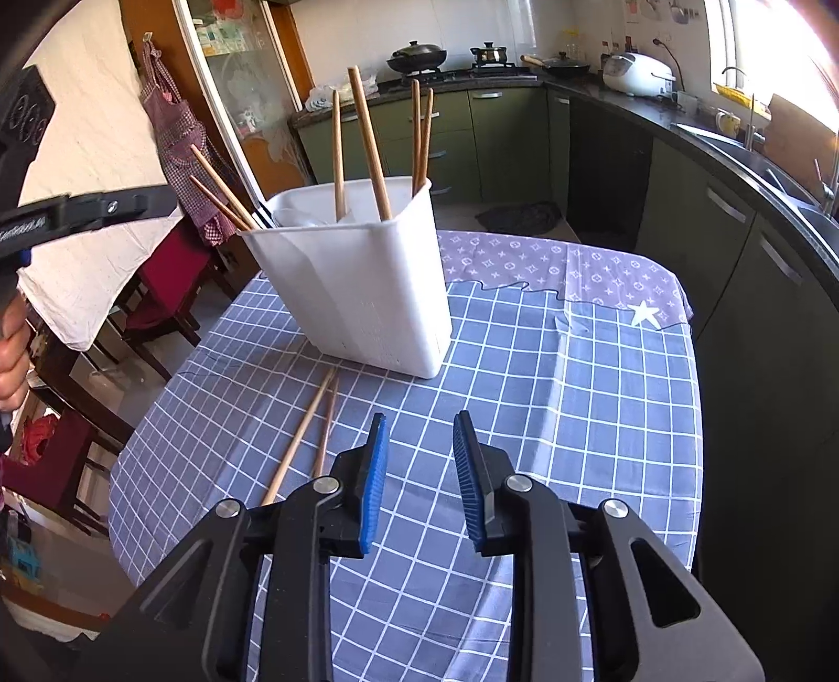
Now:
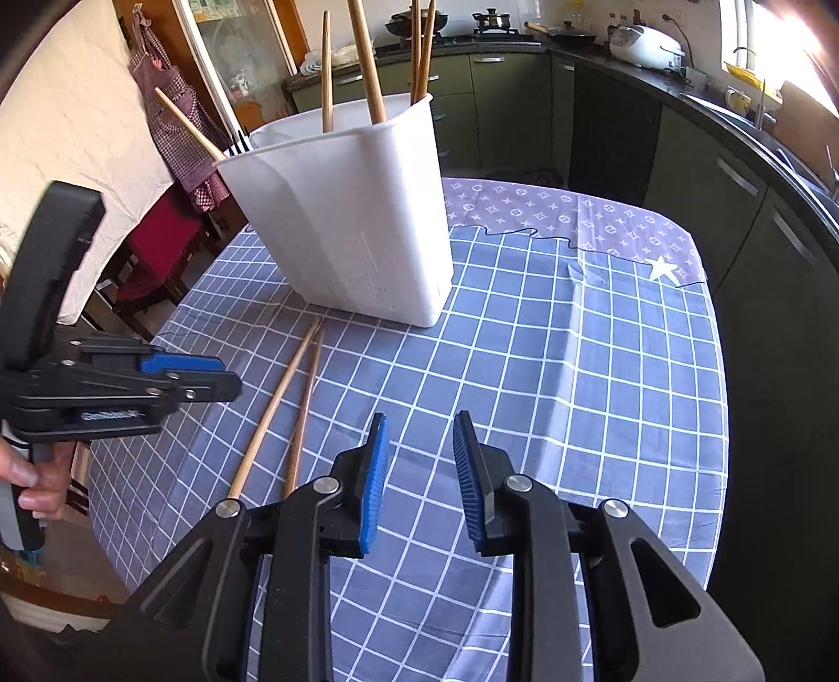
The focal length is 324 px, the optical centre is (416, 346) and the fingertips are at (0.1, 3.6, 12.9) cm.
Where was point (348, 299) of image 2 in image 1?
[359, 353]
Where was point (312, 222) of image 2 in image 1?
[329, 291]
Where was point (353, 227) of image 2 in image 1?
[364, 298]
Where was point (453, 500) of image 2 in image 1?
[452, 527]
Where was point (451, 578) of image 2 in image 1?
[450, 591]
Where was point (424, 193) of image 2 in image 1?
[425, 272]
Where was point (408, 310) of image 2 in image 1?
[412, 364]
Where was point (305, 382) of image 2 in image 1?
[323, 426]
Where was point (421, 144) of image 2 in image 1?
[422, 231]
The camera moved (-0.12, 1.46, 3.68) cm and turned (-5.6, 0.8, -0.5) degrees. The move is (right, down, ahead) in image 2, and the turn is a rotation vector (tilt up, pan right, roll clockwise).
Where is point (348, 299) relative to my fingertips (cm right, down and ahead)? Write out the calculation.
Match in image 1: (359, 353)
Lens distortion: small
Without the rotation = (359, 353) rotated by (5.6, -0.8, 0.5) degrees = (354, 321)
Shift in y = 321 - 299 = 22 px
Pixels from centre = 321 - 346 = -25 px
Depth = (focal length × move down - pixels from centre × move ahead) / shift = (324 × 1.46 - (-25) × 3.68) / 22 = (473.04 - (-92)) / 22 = 565.04 / 22 = 25.7 cm
Right of the camera = (x - centre x) × depth / focal length = (348 - 416) × 25.7 / 324 = -5.4 cm
Down from the camera = (y - centre y) × depth / focal length = (299 - 346) × 25.7 / 324 = -3.7 cm
From the fingertips = (right, down, depth) - fingertips = (-5.4, -3.7, 25.7) - (0.1, 3.6, 12.9) = (-5.5, -7.3, 12.8) cm
Would closing now pinch that exact spot? no
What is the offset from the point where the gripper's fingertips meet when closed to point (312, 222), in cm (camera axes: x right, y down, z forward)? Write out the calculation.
Match in image 1: (329, 291)
Lens distortion: too large to triangulate
Estimated depth ≈ 18.1 cm
Right of the camera ≈ -6.4 cm
Down from the camera ≈ -7.6 cm
From the fingertips = (right, down, depth) - fingertips = (-6.4, -7.6, 18.1) - (0.1, 3.6, 12.9) = (-6.5, -11.2, 5.2) cm
Would closing now pinch that exact spot? no
